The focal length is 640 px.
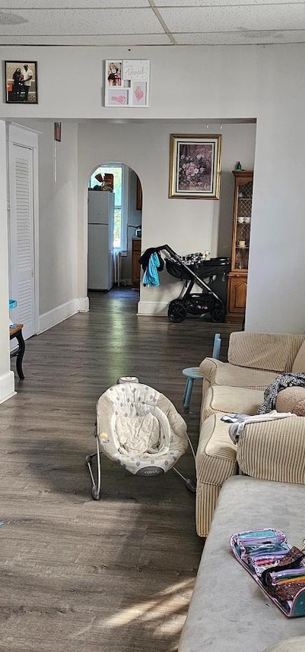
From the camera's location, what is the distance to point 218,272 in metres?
8.71

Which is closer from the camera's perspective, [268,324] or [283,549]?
[283,549]

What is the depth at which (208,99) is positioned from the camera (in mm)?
4162

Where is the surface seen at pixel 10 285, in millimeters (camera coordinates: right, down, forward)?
(-1446, -415, 6532)

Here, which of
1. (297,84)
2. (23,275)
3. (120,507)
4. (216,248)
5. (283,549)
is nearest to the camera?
(283,549)

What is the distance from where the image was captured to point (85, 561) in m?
2.72

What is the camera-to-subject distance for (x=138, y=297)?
1088cm

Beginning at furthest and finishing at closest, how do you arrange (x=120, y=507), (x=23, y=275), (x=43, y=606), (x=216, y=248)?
(x=216, y=248)
(x=23, y=275)
(x=120, y=507)
(x=43, y=606)

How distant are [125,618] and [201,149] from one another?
295 inches

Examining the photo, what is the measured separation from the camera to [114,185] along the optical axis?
40.4 ft

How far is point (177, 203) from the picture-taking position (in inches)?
356

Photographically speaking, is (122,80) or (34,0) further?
(122,80)

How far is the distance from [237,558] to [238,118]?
3059mm

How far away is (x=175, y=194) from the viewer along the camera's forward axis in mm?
8981

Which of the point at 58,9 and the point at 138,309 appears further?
the point at 138,309

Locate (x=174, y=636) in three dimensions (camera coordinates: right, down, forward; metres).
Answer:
(0.08, 1.09, 2.23)

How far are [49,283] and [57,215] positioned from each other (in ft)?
2.89

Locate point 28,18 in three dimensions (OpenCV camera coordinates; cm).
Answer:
(-71, -176, 367)

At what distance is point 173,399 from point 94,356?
164 centimetres

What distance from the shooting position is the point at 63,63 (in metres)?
4.27

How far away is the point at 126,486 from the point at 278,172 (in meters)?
2.22

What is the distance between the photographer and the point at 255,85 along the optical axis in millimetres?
4102

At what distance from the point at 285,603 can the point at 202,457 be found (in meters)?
1.08
